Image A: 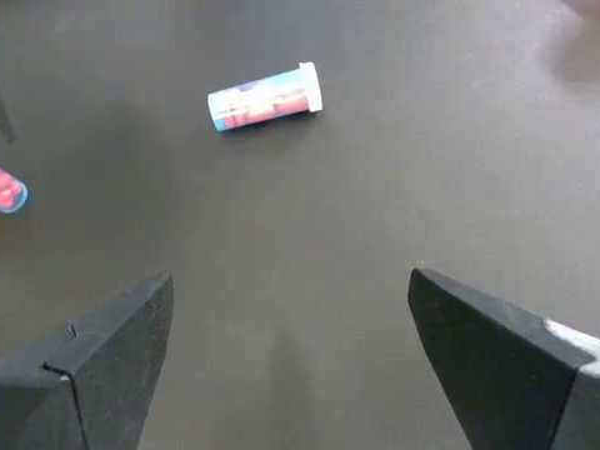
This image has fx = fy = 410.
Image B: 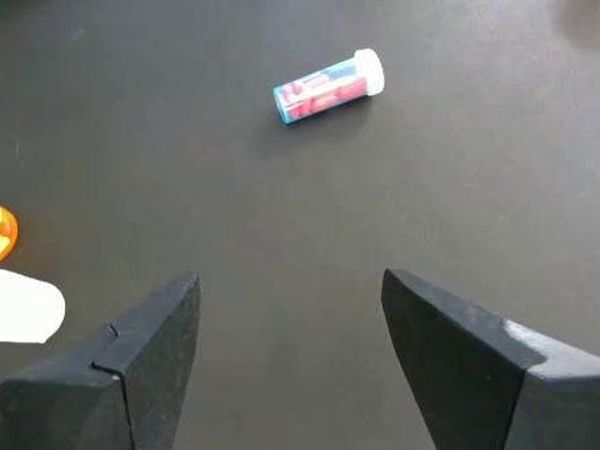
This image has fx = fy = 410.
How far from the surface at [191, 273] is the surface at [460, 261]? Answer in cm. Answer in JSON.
{"answer_cm": 14.7}
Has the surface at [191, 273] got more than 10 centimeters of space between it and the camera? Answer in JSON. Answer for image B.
{"answer": true}
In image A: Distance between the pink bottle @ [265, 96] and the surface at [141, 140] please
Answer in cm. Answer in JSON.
{"answer_cm": 8.4}
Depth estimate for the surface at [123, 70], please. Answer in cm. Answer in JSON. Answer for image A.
{"answer_cm": 27.1}
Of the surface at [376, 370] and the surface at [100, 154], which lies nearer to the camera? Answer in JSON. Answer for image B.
{"answer": "surface at [376, 370]"}
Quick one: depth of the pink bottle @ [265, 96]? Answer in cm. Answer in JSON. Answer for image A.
{"answer_cm": 22.9}
